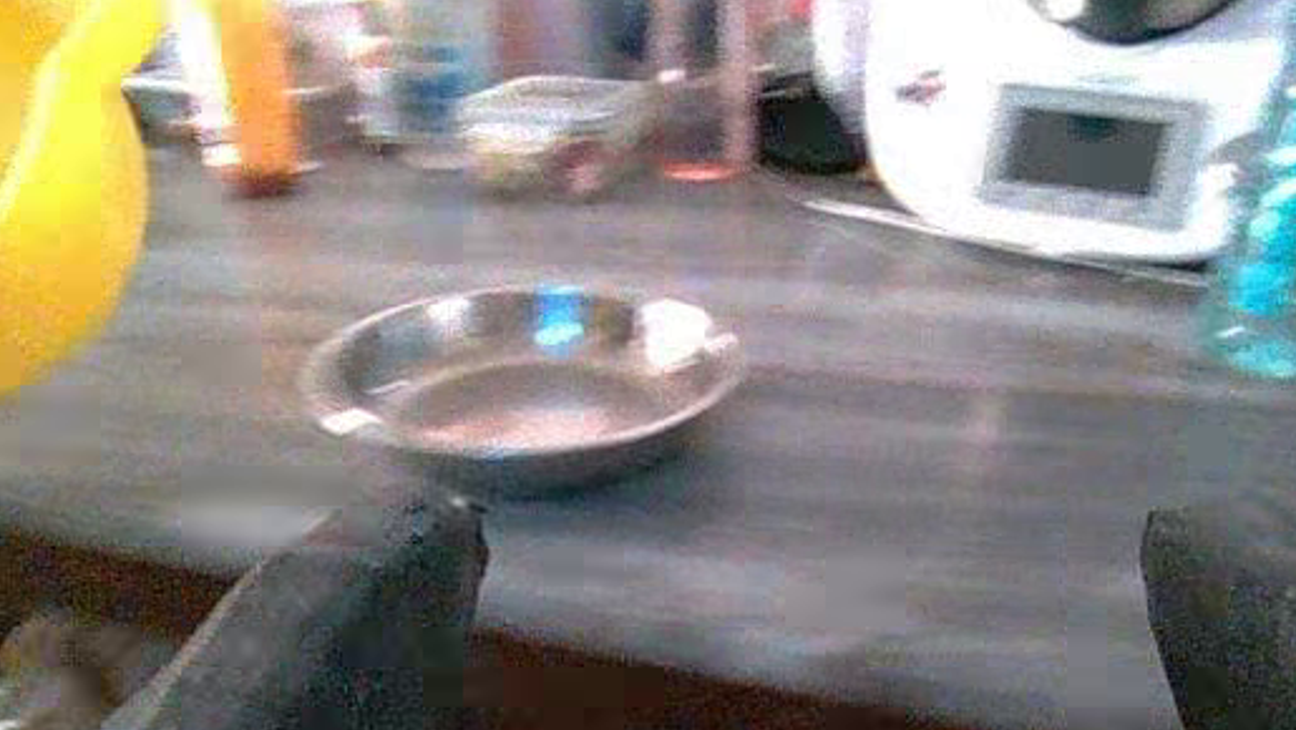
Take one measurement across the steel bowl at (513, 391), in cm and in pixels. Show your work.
Physical size ≈ 15.0 cm
Opposite edges: (306, 401), (738, 382)
Size in pixels = √((738 - 306)² + (401 - 382)²) = 432 px
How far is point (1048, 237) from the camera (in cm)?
57.7
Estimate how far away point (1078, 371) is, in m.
0.466
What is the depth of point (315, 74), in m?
0.746
